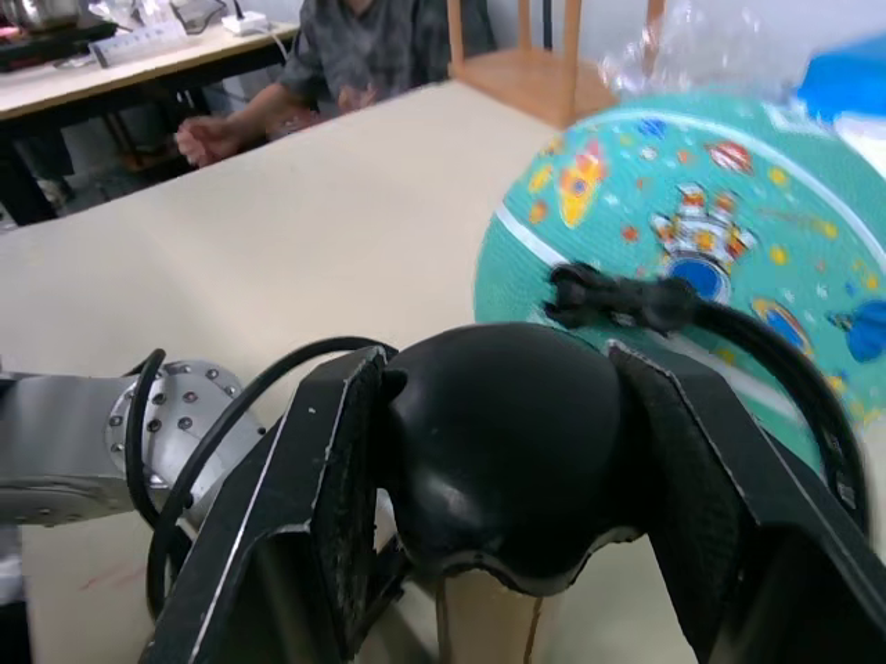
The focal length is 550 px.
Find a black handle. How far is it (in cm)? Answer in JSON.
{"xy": [504, 457], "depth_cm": 7.3}
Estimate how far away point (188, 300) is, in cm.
45.3
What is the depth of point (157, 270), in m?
0.503
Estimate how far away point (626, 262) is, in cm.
17.7
